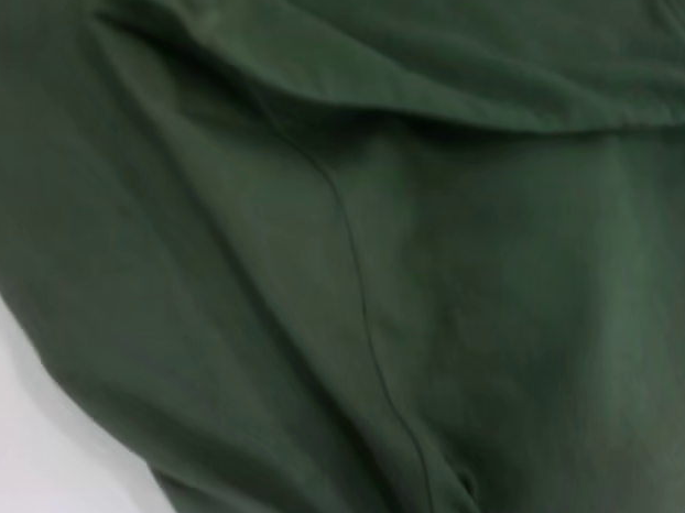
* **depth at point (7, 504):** 0.174 metres
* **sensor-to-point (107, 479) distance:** 0.180 metres
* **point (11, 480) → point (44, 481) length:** 0.008 metres
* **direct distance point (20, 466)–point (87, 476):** 0.017 metres
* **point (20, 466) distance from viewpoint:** 0.177 metres
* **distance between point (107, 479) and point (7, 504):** 0.025 metres
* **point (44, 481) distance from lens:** 0.177 metres
